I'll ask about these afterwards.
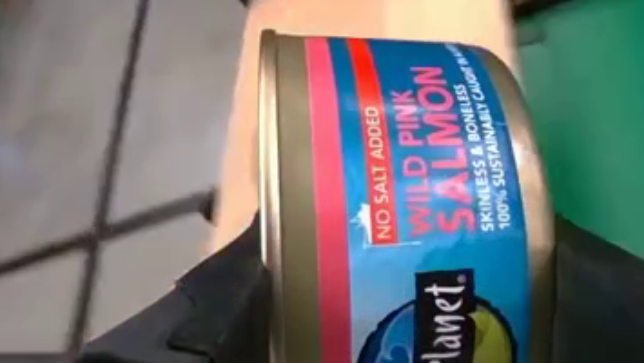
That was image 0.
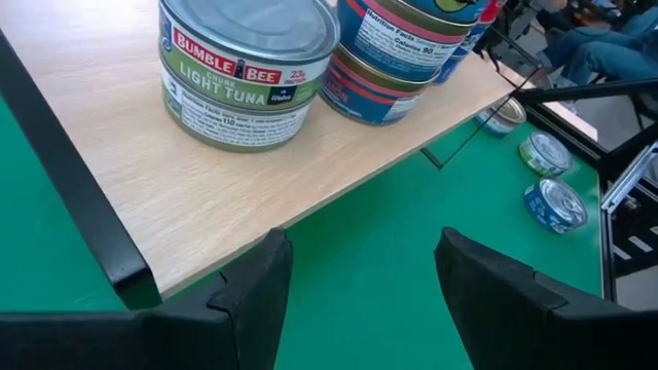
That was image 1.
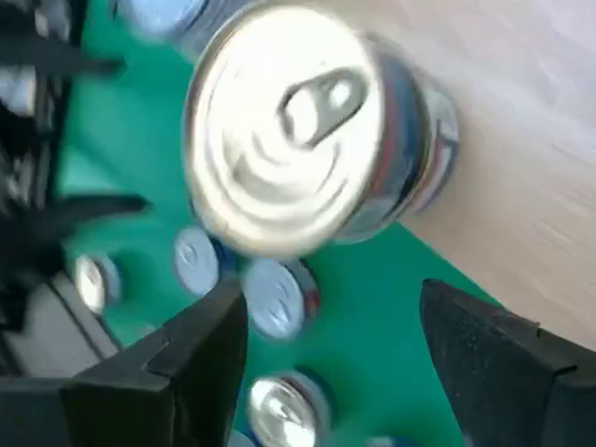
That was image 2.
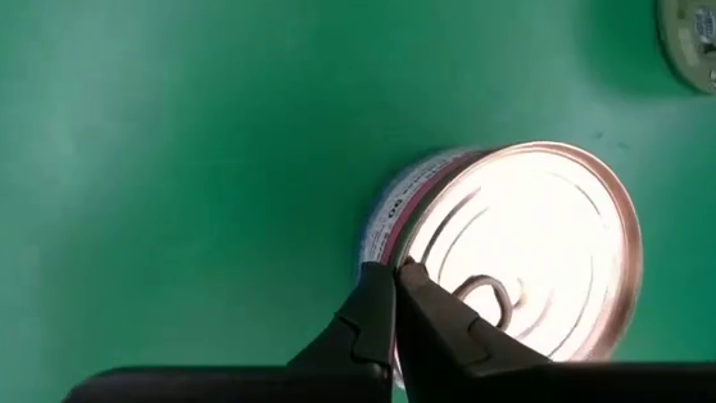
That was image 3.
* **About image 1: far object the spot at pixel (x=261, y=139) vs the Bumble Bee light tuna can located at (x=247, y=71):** spot at pixel (x=261, y=139)
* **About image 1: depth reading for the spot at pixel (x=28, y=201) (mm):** 271
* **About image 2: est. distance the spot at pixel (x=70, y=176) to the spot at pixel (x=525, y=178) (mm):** 714
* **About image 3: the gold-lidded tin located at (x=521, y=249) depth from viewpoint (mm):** 131
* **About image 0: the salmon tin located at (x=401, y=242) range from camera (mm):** 87
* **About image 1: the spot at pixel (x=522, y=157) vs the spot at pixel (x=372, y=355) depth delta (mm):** 274
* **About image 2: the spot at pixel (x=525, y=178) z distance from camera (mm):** 293
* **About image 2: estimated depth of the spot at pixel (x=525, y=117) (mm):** 291
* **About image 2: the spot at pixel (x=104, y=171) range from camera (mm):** 644
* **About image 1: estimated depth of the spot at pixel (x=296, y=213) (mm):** 150
